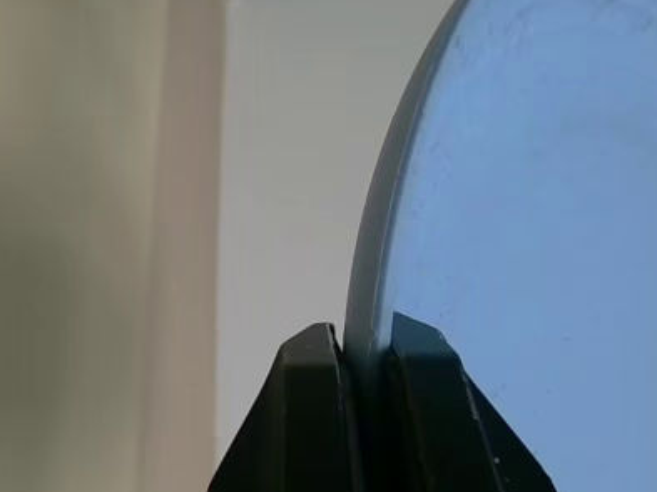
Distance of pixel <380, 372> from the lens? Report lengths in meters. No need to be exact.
0.08 meters
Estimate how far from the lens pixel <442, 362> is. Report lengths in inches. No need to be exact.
3 inches
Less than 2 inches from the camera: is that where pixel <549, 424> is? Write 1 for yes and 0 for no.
0
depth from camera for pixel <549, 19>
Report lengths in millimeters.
137 millimeters
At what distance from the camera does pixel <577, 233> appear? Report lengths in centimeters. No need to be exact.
14 centimeters
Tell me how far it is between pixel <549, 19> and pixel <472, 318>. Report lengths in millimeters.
62 millimeters
